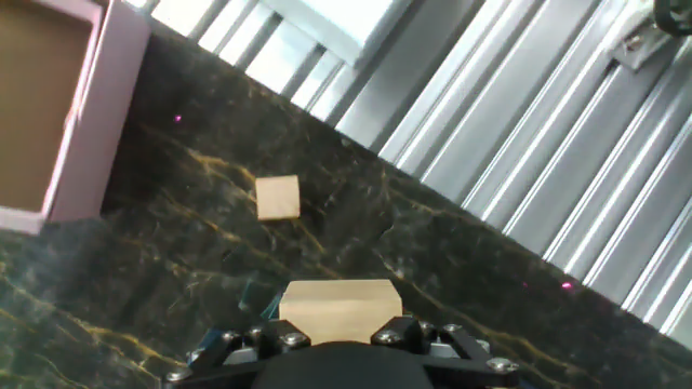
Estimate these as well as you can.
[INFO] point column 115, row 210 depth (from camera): 35.0 centimeters
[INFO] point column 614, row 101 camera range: 40.5 centimeters
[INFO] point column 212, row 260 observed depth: 35.5 centimeters
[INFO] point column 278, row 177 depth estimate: 33.9 centimeters
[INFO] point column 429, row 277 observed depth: 37.2 centimeters
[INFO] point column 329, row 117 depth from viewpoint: 37.4 centimeters
